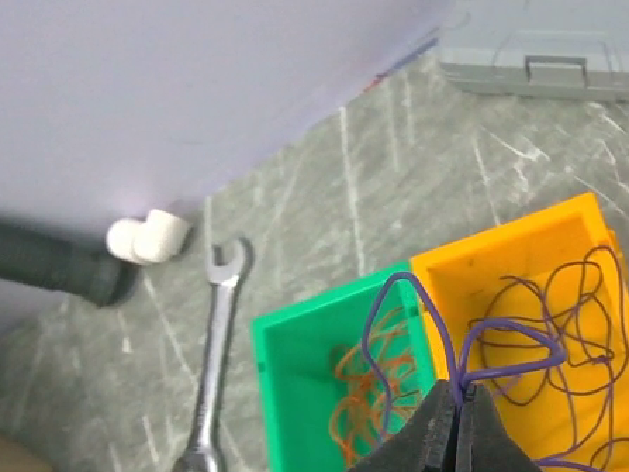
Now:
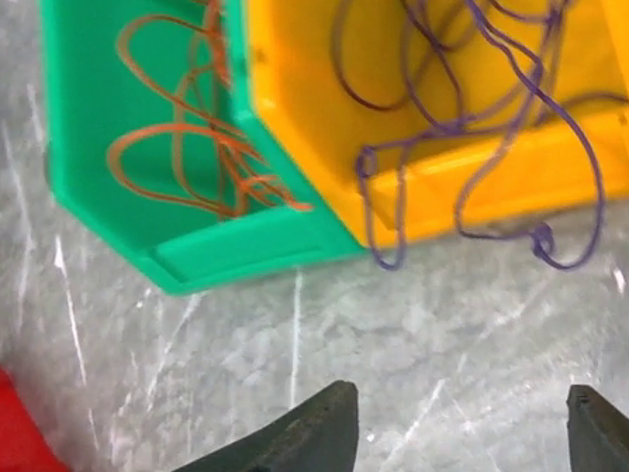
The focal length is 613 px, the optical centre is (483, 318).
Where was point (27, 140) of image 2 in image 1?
[140, 461]
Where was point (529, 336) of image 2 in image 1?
out of view
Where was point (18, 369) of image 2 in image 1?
out of view
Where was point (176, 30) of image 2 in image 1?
[324, 396]
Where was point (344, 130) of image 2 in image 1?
out of view
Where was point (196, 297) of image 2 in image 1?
out of view
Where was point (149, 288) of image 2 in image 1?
out of view
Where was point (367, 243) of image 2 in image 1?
out of view
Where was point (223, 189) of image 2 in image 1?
out of view
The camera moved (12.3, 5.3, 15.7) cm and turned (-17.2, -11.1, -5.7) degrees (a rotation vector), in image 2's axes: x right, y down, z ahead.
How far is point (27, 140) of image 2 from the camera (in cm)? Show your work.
Match in image 1: (140, 461)
Lens distortion: too large to triangulate
Depth: about 40.9 cm
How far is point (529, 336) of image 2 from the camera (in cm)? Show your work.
Match in image 1: out of view, so can't triangulate
Depth: about 23.4 cm
